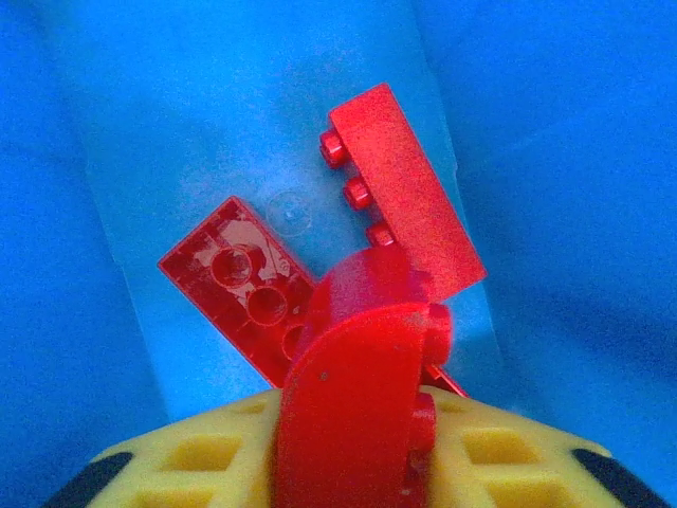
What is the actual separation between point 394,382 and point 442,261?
0.210 ft

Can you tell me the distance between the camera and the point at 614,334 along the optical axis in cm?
9.3

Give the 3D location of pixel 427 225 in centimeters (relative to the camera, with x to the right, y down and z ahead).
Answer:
(2.4, -0.8, 11.9)

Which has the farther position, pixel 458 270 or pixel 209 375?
pixel 209 375

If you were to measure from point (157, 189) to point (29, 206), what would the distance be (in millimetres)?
41

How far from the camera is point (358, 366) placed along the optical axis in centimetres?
6.1

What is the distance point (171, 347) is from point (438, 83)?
0.14 m

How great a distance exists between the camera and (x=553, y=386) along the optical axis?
0.407 feet

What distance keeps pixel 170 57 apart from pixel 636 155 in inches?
5.60

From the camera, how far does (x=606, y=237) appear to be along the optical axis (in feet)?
0.29

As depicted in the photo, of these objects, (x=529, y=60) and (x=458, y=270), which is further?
(x=458, y=270)

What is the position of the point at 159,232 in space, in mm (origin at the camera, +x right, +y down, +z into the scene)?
(-65, -8, 146)

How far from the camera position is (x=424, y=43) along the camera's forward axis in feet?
0.48

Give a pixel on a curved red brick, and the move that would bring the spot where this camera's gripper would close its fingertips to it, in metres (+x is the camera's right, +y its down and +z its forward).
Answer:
[349,392], offset (0.000, -0.014, -0.031)

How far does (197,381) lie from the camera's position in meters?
0.15

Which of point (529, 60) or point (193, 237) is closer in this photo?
point (529, 60)

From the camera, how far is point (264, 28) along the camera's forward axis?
0.476 feet

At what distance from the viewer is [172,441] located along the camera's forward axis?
2.66 inches
